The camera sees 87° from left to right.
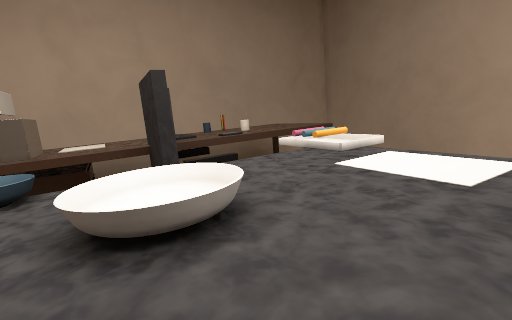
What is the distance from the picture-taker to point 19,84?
7.224ft

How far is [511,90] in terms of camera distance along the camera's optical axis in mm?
2084

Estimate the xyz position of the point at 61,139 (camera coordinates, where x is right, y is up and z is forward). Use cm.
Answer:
(-169.9, 17.9, 237.7)

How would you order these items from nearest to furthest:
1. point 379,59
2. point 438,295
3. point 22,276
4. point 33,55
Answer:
point 438,295, point 22,276, point 33,55, point 379,59

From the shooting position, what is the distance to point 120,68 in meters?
2.54

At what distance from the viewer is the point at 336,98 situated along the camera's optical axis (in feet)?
11.90

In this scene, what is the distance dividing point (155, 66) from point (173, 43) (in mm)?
303

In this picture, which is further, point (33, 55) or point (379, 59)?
point (379, 59)

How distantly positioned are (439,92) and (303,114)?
154.0 cm

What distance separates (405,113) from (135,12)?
9.335ft

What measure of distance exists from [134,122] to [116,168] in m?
0.47

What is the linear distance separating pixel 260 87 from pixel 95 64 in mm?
1710

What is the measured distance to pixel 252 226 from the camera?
36.3cm

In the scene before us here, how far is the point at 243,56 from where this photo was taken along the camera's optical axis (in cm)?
312.2

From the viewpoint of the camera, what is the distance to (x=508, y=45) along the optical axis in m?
2.06

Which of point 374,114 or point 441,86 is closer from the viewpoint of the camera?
point 441,86

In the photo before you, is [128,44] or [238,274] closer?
[238,274]

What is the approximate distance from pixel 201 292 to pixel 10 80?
9.262 ft

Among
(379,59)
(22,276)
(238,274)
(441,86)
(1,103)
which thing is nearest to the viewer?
(238,274)

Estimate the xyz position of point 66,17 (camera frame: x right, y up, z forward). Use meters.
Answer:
(-1.602, 1.204, 2.301)

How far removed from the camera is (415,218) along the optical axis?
34.5 cm

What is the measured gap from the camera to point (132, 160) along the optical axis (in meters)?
2.67

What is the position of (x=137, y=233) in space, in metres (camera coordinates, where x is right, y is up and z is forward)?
(-0.134, -0.083, 0.309)
